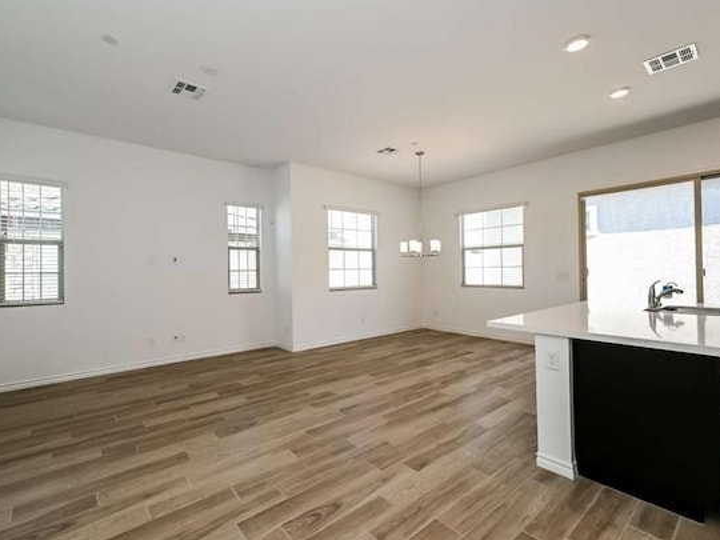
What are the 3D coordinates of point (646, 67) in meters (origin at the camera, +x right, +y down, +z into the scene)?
(2.49, -1.78, 3.24)

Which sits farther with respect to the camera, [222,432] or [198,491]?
[222,432]

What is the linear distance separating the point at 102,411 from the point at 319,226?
3.90m

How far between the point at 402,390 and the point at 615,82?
12.0 feet

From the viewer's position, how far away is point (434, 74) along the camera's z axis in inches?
124

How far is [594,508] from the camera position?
190cm

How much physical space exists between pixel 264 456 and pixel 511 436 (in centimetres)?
185

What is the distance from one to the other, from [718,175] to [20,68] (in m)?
7.45

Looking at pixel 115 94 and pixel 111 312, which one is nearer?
pixel 115 94

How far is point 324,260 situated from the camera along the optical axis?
5.91 m

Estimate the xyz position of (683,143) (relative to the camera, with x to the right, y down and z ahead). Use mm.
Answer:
(4032, -1589, 4656)

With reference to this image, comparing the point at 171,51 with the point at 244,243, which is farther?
the point at 244,243

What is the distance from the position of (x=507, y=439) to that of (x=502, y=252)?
433 cm

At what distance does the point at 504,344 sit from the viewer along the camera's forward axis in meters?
5.87

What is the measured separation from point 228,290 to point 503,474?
4464 mm

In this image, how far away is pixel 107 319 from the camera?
4229mm

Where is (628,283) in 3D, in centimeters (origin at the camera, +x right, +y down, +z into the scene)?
(380, 19, 520)

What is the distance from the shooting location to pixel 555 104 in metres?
3.88

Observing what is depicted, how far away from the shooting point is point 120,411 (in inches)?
120

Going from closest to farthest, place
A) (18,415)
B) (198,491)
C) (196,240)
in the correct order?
(198,491) < (18,415) < (196,240)

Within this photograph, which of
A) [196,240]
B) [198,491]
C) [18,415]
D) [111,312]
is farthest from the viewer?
[196,240]

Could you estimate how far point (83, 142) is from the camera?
13.5 ft

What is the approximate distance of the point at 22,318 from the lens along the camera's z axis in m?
3.66
